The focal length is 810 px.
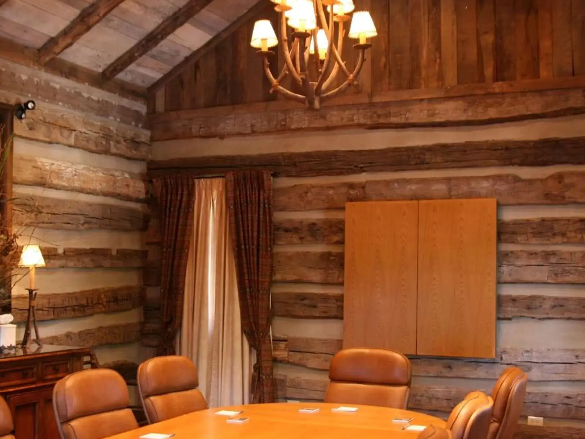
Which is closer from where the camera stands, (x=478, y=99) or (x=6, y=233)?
(x=6, y=233)

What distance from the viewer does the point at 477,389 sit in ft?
20.5

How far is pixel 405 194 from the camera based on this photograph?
649 cm

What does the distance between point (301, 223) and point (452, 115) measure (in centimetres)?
150

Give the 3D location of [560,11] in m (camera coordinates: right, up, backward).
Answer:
(1.99, 1.54, -6.18)

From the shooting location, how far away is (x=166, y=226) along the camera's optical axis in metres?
7.16

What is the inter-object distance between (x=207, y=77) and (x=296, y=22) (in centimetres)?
385

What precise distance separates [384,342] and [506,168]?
163 centimetres

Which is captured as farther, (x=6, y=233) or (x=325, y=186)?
(x=325, y=186)

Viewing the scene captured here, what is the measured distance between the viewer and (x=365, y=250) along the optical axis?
6.46 m

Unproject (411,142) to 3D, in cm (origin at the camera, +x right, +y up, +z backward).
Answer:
(95, 61, -653)

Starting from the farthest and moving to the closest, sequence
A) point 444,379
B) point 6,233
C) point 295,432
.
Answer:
point 444,379 > point 6,233 > point 295,432

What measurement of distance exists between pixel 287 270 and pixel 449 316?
143 centimetres

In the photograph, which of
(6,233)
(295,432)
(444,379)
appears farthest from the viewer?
(444,379)

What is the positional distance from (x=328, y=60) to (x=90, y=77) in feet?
10.7

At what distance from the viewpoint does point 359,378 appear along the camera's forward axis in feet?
15.8

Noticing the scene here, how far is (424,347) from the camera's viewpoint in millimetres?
6251

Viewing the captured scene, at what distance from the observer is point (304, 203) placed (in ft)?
22.4

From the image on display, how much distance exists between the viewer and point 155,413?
407cm

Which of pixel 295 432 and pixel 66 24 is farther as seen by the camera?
pixel 66 24

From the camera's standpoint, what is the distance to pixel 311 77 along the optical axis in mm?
6660

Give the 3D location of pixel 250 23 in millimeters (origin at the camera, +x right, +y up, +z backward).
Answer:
(-364, 1696, -7109)

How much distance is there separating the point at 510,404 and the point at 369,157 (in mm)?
3113
